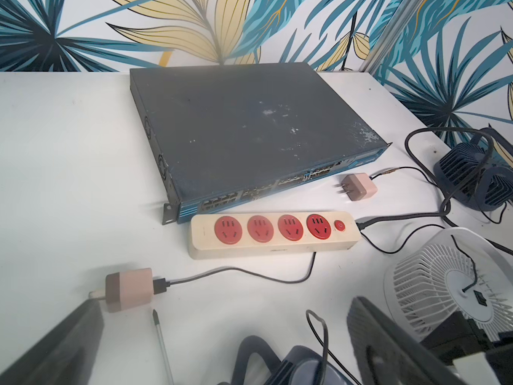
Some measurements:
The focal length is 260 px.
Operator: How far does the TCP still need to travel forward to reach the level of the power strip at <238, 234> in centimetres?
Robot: 19.3 centimetres
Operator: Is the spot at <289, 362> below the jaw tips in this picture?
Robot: Yes
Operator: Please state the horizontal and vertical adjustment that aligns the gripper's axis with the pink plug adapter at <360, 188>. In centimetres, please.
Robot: Right: 23.7 centimetres and down: 15.0 centimetres
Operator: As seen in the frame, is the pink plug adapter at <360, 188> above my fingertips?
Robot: Yes
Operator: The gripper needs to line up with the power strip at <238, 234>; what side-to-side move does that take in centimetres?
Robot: Right: 1.9 centimetres
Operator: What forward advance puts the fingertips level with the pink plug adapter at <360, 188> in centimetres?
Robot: 31.6 centimetres
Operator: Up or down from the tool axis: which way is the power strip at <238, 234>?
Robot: Down
